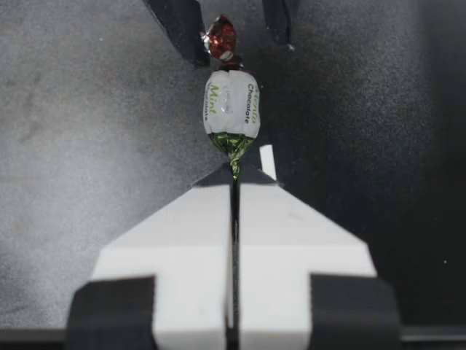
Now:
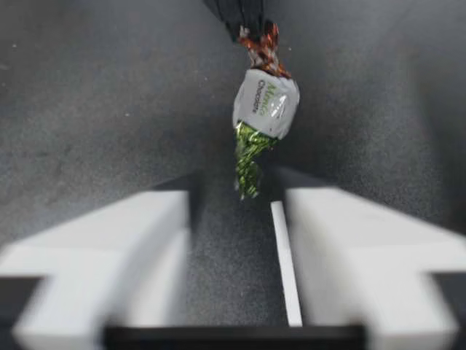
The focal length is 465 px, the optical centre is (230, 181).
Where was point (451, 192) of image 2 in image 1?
[446, 141]
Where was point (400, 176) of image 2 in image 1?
[395, 122]
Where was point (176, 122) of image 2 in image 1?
[156, 50]
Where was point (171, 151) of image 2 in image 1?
[152, 84]
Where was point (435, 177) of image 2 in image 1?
[432, 124]
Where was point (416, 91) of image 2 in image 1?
[422, 23]
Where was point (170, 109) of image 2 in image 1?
[149, 34]
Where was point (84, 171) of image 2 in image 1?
[57, 105]
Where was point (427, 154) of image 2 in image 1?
[426, 98]
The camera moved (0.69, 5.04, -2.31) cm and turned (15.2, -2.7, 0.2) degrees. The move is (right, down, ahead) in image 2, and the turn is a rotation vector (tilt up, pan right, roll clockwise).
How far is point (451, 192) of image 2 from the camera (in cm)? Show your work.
Match in image 1: (446, 141)
Lens distortion: small
Corrected for the turn = (446, 141) rotated by (-15.2, 2.7, -0.2) degrees = (476, 265)
Parallax in y = 265 − 192 = 73 px
Pixels from centre = 265 − 181 = 84 px
Depth = (focal length × move down − pixels from centre × move ahead) ÷ parallax = (465 × 5.04 − 84 × (-2.31)) ÷ 73 = (2343.6 − (-194.04)) ÷ 73 = 2537.64 ÷ 73 = 34.8 cm
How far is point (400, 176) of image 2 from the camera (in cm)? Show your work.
Match in image 1: (395, 122)
Lens distortion: small
Corrected for the turn = (395, 122) rotated by (-15.2, 2.7, -0.2) degrees = (420, 246)
Parallax in y = 246 − 176 = 70 px
Pixels from centre = 246 − 181 = 65 px
Depth = (focal length × move down − pixels from centre × move ahead) ÷ parallax = (465 × 5.04 − 65 × (-2.31)) ÷ 70 = (2343.6 − (-150.15)) ÷ 70 = 2493.75 ÷ 70 = 35.6 cm
